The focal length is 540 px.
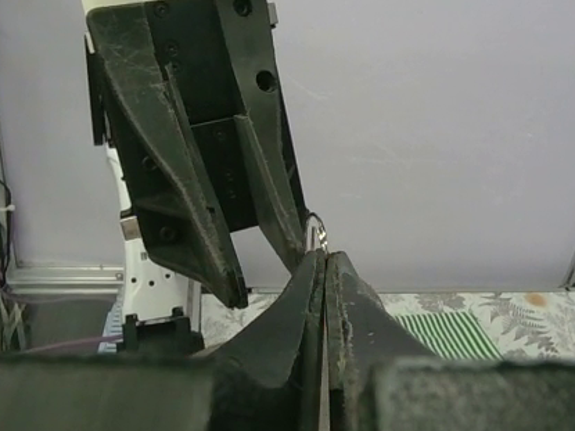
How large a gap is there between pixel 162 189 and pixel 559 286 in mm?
1023

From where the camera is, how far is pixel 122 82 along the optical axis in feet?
0.64

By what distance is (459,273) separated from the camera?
1.00 metres

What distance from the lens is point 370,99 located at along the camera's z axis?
81.4 cm

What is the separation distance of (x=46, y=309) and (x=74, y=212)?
0.495ft

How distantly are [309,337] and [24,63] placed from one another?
76.6cm

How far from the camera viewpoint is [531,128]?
0.87 meters

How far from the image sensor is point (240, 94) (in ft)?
0.67

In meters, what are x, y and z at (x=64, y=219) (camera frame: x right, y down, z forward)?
(-0.339, 0.005, 0.856)

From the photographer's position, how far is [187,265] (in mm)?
212

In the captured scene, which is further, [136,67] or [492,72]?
[492,72]

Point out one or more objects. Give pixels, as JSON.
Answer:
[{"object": "keyring", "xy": [317, 230]}]

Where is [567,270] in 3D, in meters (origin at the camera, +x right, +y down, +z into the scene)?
(0.553, 0.110, 1.032)

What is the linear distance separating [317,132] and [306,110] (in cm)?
4.0

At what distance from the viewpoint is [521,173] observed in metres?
0.91

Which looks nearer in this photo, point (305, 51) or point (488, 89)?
point (305, 51)

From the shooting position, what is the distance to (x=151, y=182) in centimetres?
21.5
